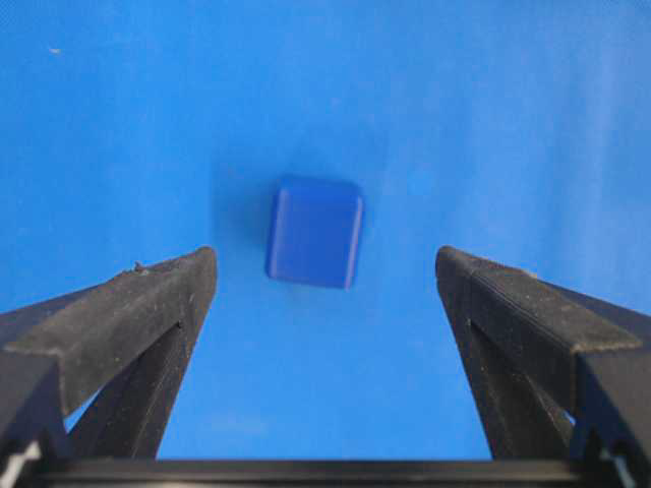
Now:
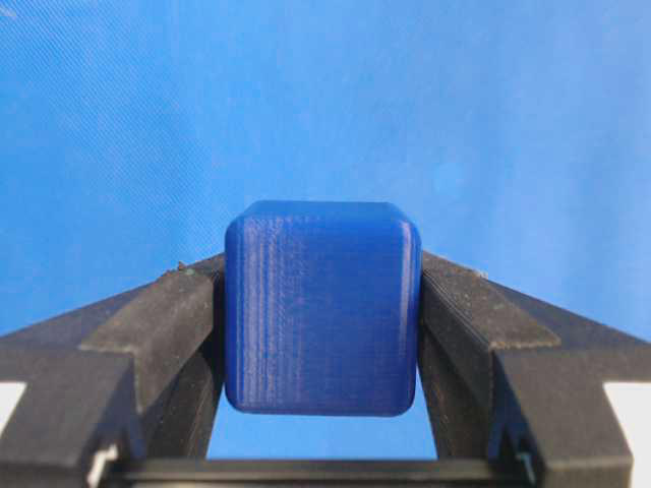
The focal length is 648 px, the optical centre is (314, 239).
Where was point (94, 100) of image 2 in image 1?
[128, 130]
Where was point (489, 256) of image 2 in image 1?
hidden
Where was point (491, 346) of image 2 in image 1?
on the gripper
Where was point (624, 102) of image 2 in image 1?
[563, 127]
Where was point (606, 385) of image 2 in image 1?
moved
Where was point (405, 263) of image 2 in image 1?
moved
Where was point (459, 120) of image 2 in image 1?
[427, 143]
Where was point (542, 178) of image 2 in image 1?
[495, 189]
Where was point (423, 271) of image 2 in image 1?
on the gripper
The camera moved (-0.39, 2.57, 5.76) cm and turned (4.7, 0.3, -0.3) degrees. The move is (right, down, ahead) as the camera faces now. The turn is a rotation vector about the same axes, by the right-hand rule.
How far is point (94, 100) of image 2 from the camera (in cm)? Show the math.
Same point in image 1: (128, 130)
Lens distortion: small
With the camera's turn undone = (128, 130) rotated by (-4.7, -0.3, 0.3) degrees = (127, 183)
Parallax in y = 183 − 100 = 83 px
Pixels from centre = 183 − 239 = -56 px
Depth = (focal length × move down − pixels from centre × move ahead) / parallax = (648 × 2.57 − (-56) × 5.76) / 83 = (1665.36 − (-322.56)) / 83 = 1987.92 / 83 = 24.0 cm
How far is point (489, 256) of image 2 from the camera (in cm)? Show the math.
Same point in image 1: hidden, so can't triangulate
Estimated depth ≈ 25.7 cm
